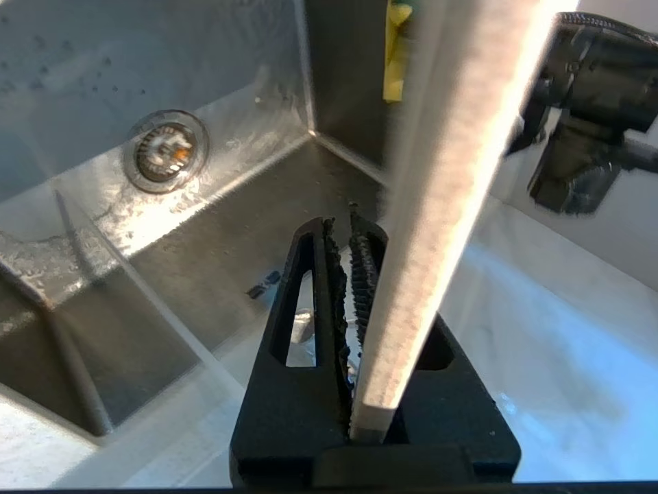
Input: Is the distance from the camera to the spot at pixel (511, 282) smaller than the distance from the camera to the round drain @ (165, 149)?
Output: no
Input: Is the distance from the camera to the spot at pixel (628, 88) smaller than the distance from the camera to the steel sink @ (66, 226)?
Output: yes
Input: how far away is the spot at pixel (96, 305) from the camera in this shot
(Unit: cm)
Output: about 55.8cm
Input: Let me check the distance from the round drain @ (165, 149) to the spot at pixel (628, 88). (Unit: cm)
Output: about 49.0cm
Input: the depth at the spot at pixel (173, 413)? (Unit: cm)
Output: about 51.3cm
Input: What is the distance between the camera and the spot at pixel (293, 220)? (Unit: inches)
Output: about 25.4in
